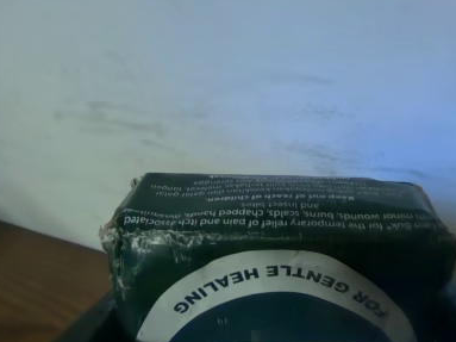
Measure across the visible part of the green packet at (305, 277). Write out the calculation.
Real span ≈ 5.9 cm
Edge pixels: (111, 273), (447, 281)
Span in pixels = √((447 − 111)² + (281 − 273)²) = 336 px
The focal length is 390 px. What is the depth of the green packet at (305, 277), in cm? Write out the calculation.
Depth = focal length × real span ÷ span in pixels = 390 × 5.9 ÷ 336 = 6.8 cm
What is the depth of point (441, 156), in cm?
15.9
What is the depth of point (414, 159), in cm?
16.4
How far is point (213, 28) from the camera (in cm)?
16.2
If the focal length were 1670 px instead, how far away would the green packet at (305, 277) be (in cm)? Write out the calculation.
Depth = focal length × real span ÷ span in pixels = 1670 × 5.9 ÷ 336 = 29.3 cm
